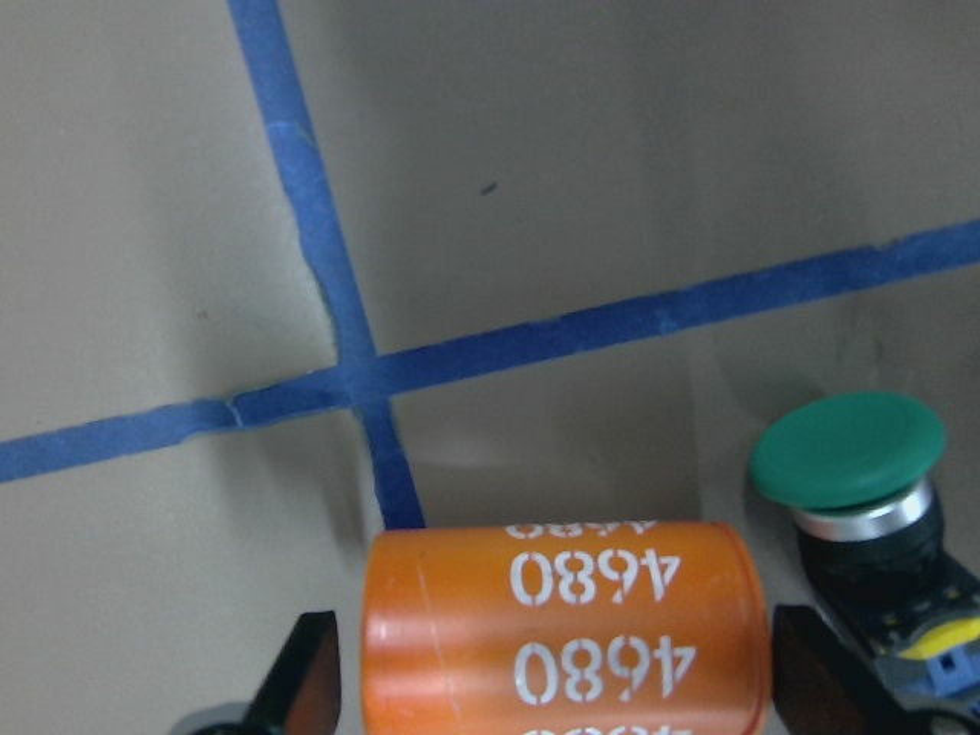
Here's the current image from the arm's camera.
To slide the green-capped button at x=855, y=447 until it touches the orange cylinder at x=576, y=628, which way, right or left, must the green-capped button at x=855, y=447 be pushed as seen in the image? left
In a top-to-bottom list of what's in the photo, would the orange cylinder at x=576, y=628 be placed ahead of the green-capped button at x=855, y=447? no
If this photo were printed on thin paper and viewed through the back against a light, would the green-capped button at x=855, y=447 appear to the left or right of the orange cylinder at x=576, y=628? left
